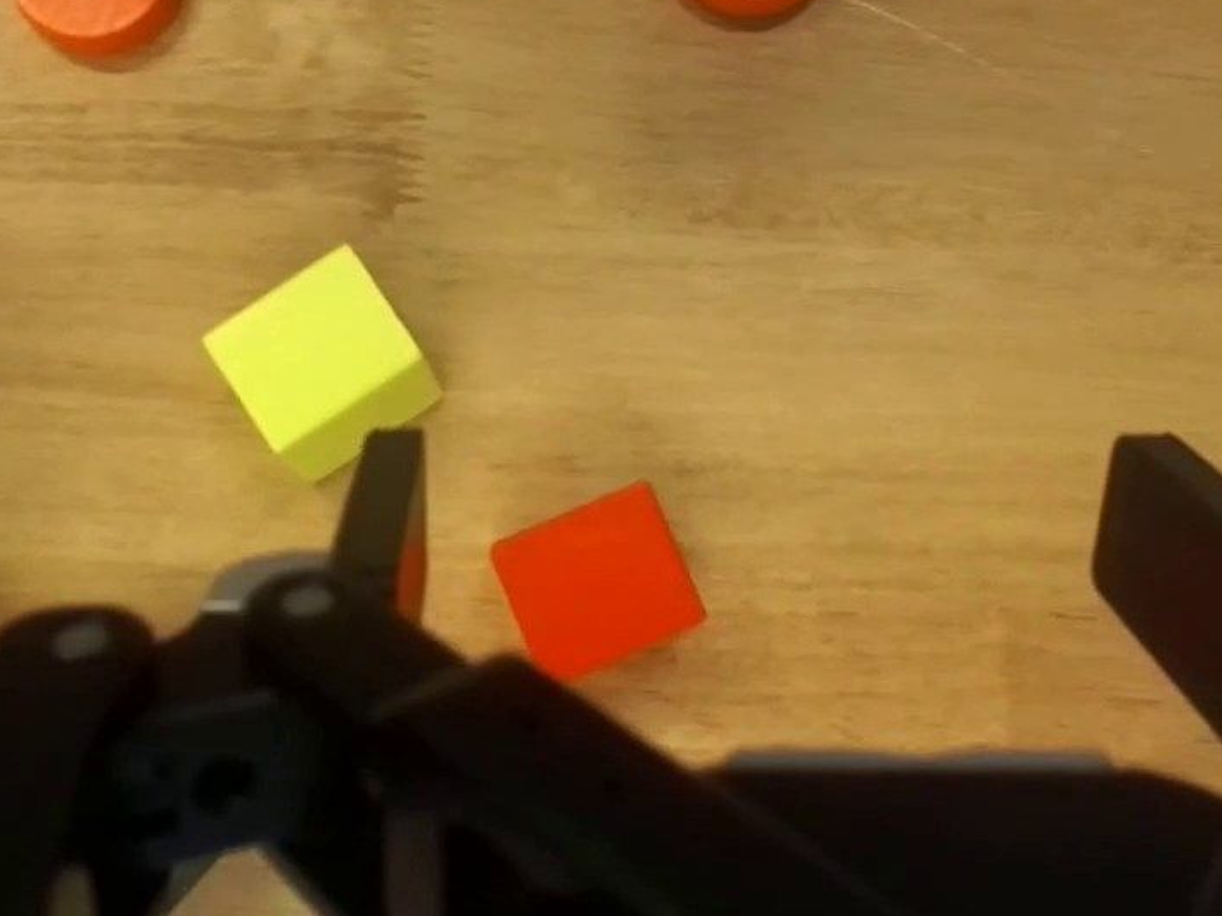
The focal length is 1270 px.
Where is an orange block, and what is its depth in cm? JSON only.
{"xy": [598, 588], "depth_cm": 23.3}
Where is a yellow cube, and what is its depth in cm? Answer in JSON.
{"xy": [315, 355], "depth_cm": 24.5}
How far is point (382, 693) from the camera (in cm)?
9.8
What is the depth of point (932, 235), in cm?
27.9
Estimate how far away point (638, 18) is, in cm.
28.8
